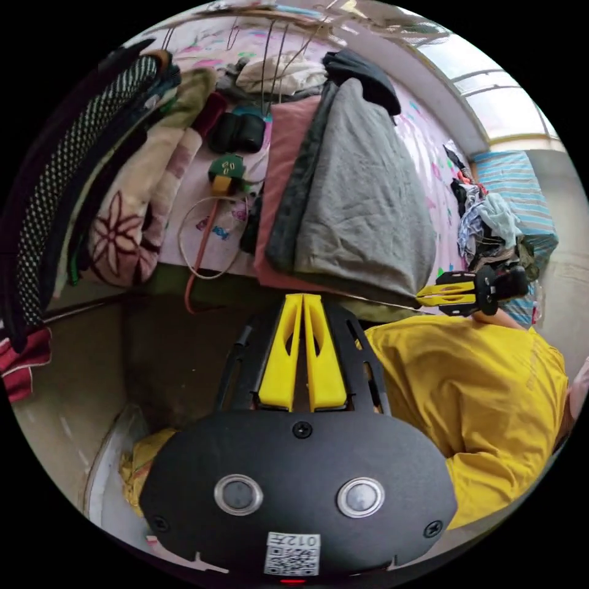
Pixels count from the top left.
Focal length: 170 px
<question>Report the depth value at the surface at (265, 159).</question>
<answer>~382 mm.</answer>
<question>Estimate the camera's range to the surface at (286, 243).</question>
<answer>~179 mm.</answer>
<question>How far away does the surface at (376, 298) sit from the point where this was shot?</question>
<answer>~249 mm.</answer>
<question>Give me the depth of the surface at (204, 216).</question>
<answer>~357 mm.</answer>
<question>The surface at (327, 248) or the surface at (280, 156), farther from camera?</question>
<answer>The surface at (280, 156).</answer>
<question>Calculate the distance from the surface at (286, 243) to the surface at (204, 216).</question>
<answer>~310 mm.</answer>
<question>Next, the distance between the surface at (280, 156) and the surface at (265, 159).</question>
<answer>~252 mm.</answer>
